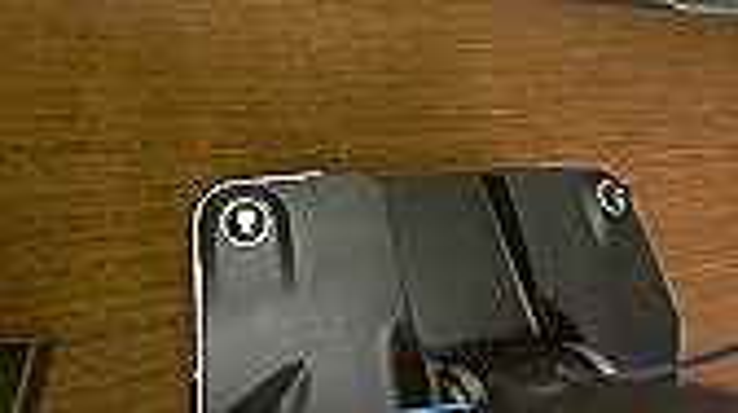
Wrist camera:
Is the separation between pixel (573,138) and the camera under 2000 mm? Yes or no? yes
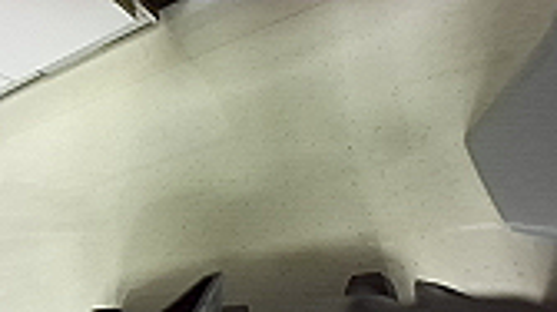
Is the separation between pixel (472,197) and the camera under 1300 mm? Yes or no? yes
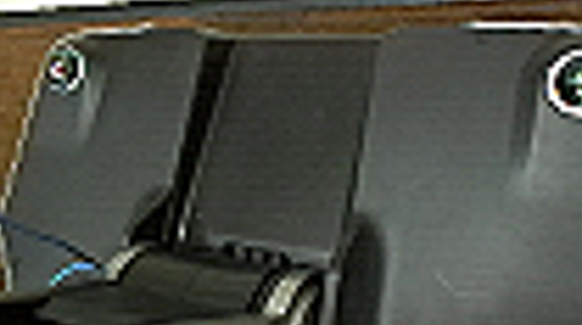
Is the separation between pixel (131,221) and the camera under 900 mm? Yes or no? yes
